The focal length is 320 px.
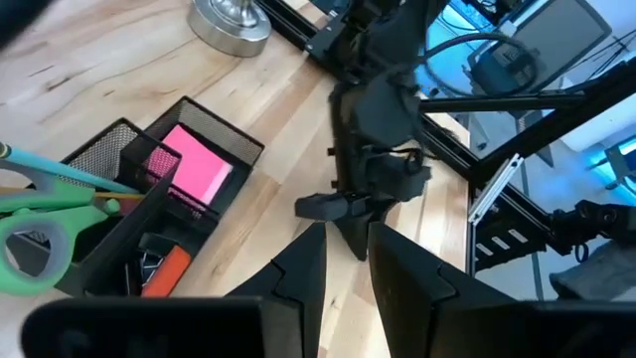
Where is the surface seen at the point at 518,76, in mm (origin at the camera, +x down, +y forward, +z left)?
(-829, 2490, -1546)

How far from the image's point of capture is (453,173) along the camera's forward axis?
0.652m

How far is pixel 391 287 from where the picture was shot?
0.081 meters

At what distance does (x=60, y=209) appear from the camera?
0.192 m

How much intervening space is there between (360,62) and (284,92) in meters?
0.184

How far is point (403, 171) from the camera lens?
365 millimetres

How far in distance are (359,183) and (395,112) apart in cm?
10.7

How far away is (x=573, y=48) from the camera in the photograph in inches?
89.59

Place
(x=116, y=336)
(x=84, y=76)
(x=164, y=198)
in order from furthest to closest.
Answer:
(x=84, y=76), (x=164, y=198), (x=116, y=336)

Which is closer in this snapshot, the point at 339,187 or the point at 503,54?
the point at 339,187

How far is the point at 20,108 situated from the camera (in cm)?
30.4

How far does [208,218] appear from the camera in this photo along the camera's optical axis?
12.33 inches

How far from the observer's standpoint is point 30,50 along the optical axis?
1.113 feet

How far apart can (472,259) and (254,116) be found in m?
0.422

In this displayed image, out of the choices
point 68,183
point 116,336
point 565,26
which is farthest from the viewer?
point 565,26

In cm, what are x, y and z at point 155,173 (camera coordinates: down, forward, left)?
(-0.8, 27.6, 14.2)

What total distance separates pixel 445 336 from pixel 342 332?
327mm

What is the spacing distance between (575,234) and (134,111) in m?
0.826

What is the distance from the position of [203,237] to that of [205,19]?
32.9 cm

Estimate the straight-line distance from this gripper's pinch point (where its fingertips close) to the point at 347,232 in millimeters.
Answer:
310

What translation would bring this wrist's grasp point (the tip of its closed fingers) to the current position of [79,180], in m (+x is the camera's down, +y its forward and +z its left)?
(-0.020, 0.102, 0.169)

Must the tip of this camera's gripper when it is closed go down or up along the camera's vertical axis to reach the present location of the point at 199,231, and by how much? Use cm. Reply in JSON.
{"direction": "down", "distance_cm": 2.9}

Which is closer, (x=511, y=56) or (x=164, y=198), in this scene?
(x=164, y=198)

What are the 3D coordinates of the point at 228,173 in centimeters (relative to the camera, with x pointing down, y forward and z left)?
(-1.0, 37.3, 10.7)

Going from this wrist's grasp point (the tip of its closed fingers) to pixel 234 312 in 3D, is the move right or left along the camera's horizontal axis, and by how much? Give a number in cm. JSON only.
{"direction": "left", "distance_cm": 1.9}

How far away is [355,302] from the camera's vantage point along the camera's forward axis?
0.380 m

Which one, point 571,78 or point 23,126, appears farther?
point 571,78
